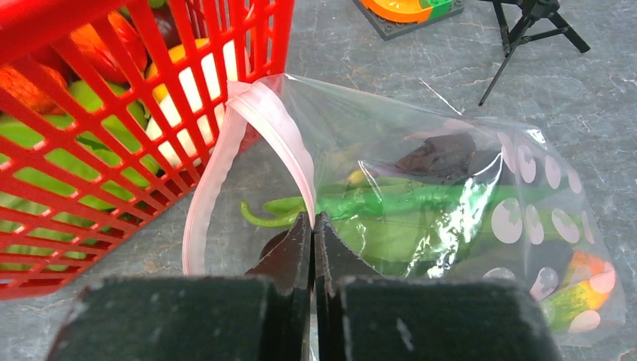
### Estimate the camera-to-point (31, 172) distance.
18.2 cm

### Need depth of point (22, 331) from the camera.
26.5 cm

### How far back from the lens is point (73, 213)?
20.1 cm

